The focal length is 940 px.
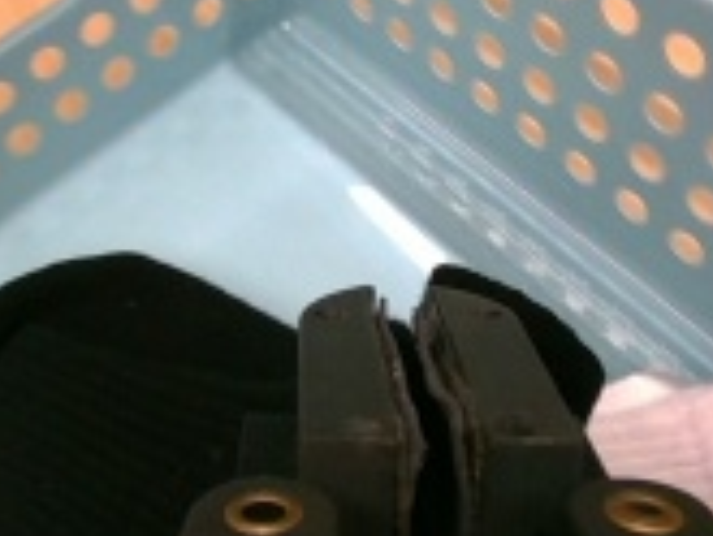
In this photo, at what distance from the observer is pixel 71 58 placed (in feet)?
0.756

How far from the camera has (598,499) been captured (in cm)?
7.5

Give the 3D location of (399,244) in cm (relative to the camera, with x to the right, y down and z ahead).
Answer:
(1.1, -0.6, 23.6)

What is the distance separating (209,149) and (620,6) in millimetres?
119

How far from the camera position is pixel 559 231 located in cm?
23.1

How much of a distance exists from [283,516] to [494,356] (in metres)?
0.031

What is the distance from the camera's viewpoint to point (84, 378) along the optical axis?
0.195 metres

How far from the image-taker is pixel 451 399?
89mm

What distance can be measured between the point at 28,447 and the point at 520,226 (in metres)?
0.125

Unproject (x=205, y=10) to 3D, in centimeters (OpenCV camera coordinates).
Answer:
(-4.1, -6.8, 25.2)

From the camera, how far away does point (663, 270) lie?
21.5cm

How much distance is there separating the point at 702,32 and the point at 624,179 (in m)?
0.046

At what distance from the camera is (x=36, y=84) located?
228mm

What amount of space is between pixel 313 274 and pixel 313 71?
64mm

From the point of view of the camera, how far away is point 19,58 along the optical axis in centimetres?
22.0

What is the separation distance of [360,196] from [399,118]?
2.5 cm

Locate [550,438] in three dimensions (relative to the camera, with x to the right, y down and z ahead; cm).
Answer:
(1.6, 1.4, 7.8)

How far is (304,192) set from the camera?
9.69 inches
